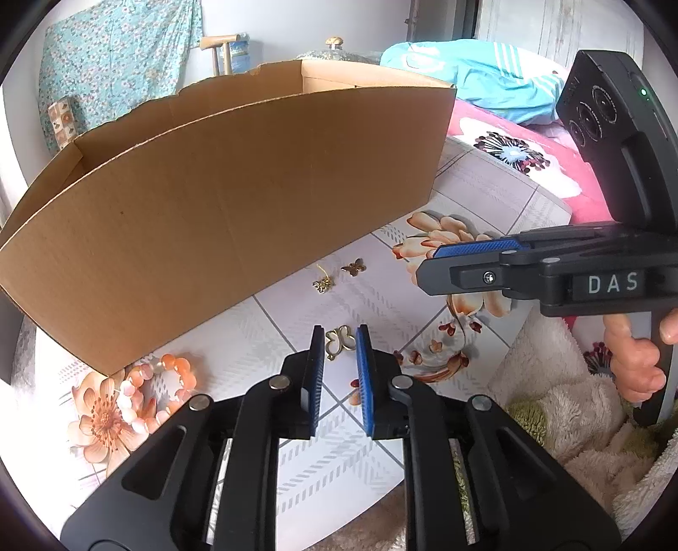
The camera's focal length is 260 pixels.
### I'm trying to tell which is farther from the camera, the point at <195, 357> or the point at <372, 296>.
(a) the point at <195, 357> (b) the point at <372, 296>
(b)

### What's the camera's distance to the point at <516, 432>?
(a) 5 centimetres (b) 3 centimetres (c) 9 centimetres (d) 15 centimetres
(a)

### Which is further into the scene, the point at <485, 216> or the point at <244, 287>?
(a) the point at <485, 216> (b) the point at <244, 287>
(a)

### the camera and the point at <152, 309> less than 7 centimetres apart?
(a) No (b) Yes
(a)

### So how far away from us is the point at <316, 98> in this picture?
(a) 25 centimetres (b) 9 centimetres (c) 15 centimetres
(b)

